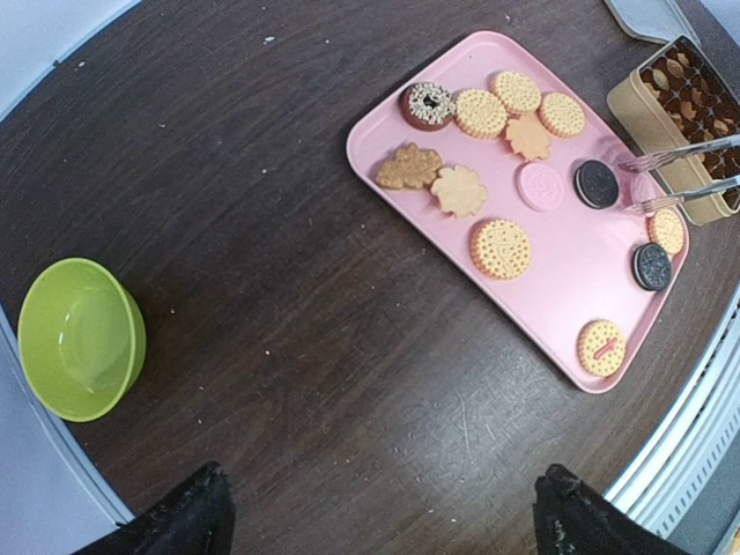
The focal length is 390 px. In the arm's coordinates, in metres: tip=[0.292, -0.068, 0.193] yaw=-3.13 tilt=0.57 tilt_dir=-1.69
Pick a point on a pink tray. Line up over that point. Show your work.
Pink tray: pixel (576, 282)
Spot straight below the gripper: (362, 398)
Error right in the picture ≈ 0.180 m
Error up in the picture ≈ 0.089 m
Picture right, in the arm's axes = (cos(yaw), sin(yaw)) = (cos(-3.13), sin(-3.13)) = (-1.000, -0.012)
Picture up, in the arm's axes = (-sin(yaw), cos(yaw)) = (0.012, -1.000)
Move = error right · picture right + error up · picture up = 0.180 · (-1.000, -0.012) + 0.089 · (0.012, -1.000) = (-0.179, -0.091) m
Goal = tip + move = (0.292, -0.068) + (-0.179, -0.091) = (0.113, -0.159) m
Length of the move = √((-0.179)² + (-0.091)²) = 0.201 m
Lined up before moving (within 0.02 m)? 0.201 ≥ 0.02, so no
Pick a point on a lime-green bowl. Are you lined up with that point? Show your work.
Lime-green bowl: pixel (81, 326)
Spot straight below the gripper: (362, 398)
Error right in the picture ≈ -0.227 m
Error up in the picture ≈ 0.044 m
Picture right, in the arm's axes = (cos(yaw), sin(yaw)) = (cos(-3.13), sin(-3.13)) = (-1.000, -0.012)
Picture up, in the arm's axes = (-sin(yaw), cos(yaw)) = (0.012, -1.000)
Move = error right · picture right + error up · picture up = -0.227 · (-1.000, -0.012) + 0.044 · (0.012, -1.000) = (0.228, -0.041) m
Goal = tip + move = (0.292, -0.068) + (0.228, -0.041) = (0.520, -0.109) m
Length of the move = √(0.228² + (-0.041)²) = 0.232 m
Lined up (within 0.02 m)? 0.232 ≥ 0.02, so no
